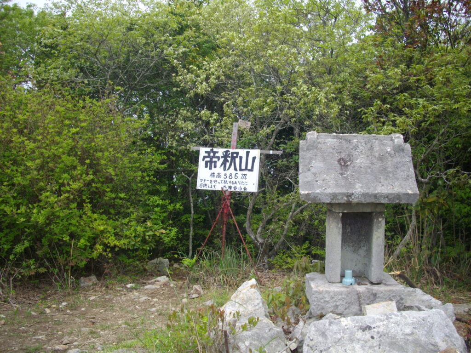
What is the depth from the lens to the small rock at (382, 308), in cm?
295.8
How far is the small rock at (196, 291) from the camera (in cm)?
438.9
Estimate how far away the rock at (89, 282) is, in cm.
470.9
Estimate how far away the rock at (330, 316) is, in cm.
294.2
